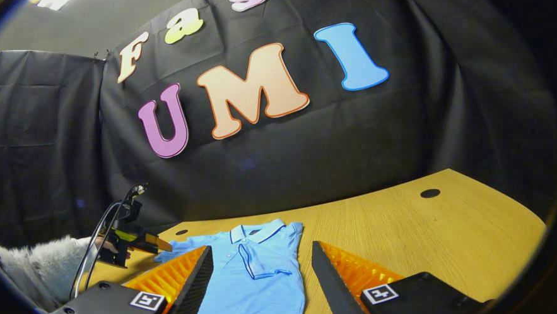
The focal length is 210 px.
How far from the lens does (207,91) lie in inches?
27.54

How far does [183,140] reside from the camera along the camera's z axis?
0.734 meters

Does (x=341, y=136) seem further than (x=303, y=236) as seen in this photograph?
Yes

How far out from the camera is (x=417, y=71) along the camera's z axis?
0.511 m

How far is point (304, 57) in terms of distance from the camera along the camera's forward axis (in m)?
0.610

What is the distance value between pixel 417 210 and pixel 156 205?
1.028 metres

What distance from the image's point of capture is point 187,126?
72.9 centimetres

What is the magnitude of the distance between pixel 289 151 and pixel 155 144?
1.930 feet

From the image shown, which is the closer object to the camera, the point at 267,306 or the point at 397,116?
the point at 267,306

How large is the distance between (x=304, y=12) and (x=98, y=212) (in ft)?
4.661

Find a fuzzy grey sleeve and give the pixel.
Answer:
(40,268)

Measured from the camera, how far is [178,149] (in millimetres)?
744

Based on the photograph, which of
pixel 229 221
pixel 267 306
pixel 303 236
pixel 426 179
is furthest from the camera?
pixel 229 221

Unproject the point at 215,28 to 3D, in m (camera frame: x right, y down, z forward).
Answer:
(-0.257, -0.632, 0.671)

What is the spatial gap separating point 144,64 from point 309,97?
832 millimetres

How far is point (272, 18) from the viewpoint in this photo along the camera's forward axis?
2.038ft

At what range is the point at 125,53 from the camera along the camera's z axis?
75.8 centimetres

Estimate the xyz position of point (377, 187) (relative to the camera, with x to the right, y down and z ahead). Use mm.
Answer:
(333, 113, 609)
